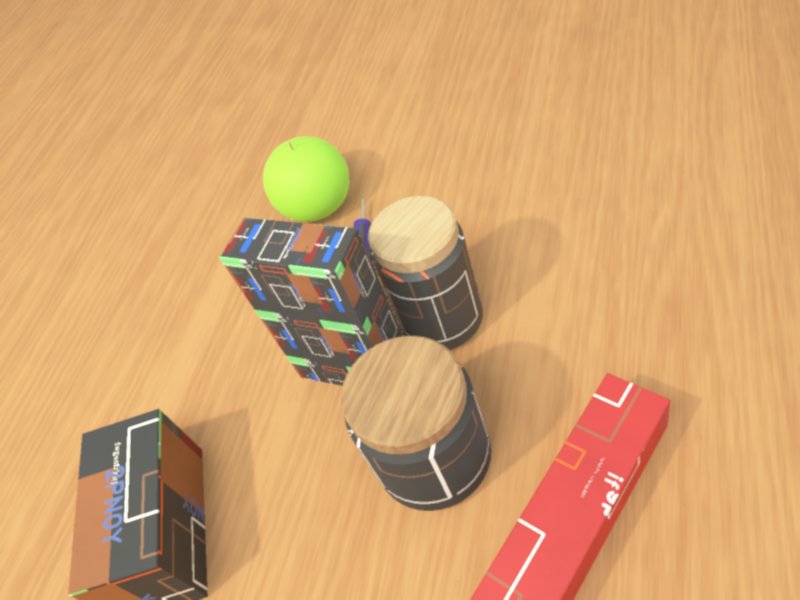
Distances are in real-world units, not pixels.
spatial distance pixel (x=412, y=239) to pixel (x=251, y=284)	11.8 centimeters
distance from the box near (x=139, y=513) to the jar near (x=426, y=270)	25.8 centimeters
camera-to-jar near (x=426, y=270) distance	51.0 centimeters
